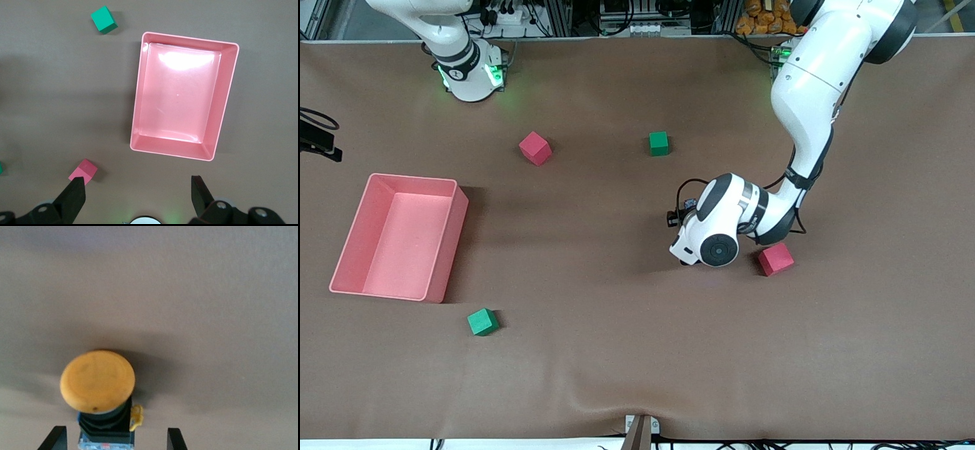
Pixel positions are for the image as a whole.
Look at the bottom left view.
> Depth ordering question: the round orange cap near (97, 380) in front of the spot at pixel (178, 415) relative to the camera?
Yes.
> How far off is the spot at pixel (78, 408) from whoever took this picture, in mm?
Roughly 119 mm.
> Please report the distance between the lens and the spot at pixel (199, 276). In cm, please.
Roughly 11.5 cm.
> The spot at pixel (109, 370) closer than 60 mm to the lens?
No.
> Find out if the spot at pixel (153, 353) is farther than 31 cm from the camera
No.
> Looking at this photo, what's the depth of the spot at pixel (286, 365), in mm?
Roughly 151 mm.
